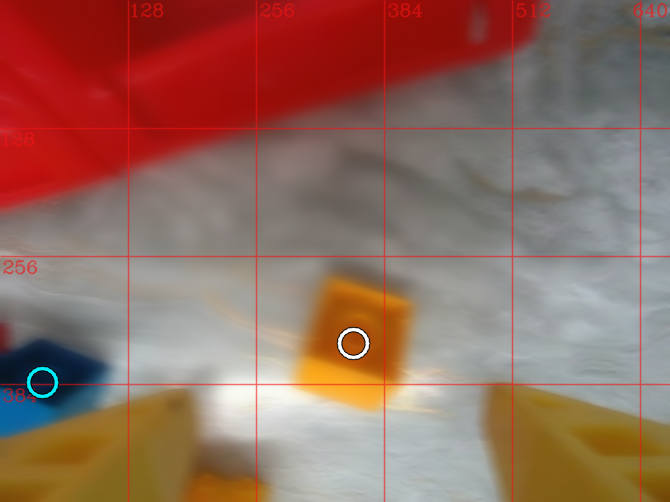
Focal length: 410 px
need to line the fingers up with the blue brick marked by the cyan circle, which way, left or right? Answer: Left.
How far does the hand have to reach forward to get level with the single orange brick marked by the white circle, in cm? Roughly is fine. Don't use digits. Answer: Four centimetres.
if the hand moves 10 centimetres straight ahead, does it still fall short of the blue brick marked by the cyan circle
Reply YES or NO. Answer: NO.
